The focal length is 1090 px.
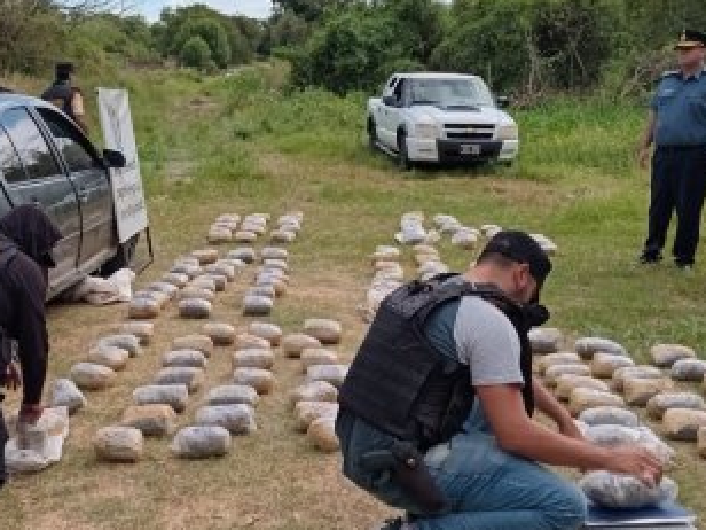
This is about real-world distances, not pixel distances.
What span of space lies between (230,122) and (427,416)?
2237 cm

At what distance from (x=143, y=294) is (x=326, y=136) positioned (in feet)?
42.9

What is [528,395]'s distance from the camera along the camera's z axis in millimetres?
3496

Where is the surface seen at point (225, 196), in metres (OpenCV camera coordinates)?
(-1.62, -0.87, 13.78)

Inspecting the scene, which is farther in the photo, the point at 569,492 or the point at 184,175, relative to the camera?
the point at 184,175

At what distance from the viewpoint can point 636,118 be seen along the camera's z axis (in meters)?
21.8

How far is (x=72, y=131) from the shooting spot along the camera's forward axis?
7569 millimetres

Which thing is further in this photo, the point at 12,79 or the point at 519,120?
the point at 12,79

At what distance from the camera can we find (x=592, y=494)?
11.6 ft

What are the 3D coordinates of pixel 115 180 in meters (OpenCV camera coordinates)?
(-1.78, -0.64, 8.09)

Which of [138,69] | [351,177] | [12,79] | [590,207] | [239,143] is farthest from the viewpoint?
[138,69]

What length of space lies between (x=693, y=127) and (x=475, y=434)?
5.67 m

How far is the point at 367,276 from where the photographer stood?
28.9 ft

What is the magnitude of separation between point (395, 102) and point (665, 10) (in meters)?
11.8

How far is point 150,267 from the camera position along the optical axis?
9.15m

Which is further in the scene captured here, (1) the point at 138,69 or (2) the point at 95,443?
(1) the point at 138,69

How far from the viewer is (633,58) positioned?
88.8 feet

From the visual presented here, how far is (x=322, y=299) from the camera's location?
7.86m

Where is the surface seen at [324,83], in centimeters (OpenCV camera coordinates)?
(-85, -525, 3180)

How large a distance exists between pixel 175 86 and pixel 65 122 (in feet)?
118

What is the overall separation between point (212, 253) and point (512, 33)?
20525mm

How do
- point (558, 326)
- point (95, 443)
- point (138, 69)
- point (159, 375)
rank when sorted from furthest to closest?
point (138, 69), point (558, 326), point (159, 375), point (95, 443)

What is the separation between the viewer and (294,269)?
9010 millimetres
